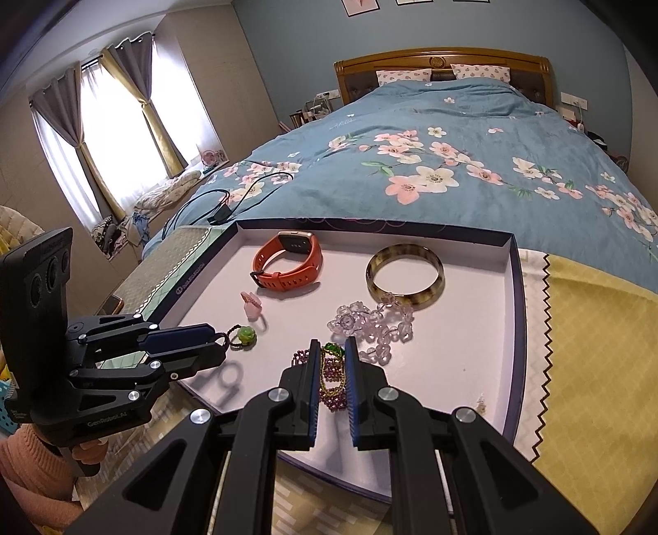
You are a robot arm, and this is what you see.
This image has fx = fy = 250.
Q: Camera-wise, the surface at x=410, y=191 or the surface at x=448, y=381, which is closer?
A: The surface at x=410, y=191 and the surface at x=448, y=381 differ in depth, and the closer of them is the surface at x=448, y=381.
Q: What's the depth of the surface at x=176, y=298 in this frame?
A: The estimated depth of the surface at x=176, y=298 from the camera is 23.3 cm.
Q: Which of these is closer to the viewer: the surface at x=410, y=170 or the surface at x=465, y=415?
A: The surface at x=410, y=170 and the surface at x=465, y=415 differ in depth, and the closer of them is the surface at x=465, y=415.
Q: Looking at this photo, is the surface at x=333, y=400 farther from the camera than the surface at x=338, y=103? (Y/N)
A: N
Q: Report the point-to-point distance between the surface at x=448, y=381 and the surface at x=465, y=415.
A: The surface at x=465, y=415 lies at a distance from the surface at x=448, y=381 of about 7.4 cm.
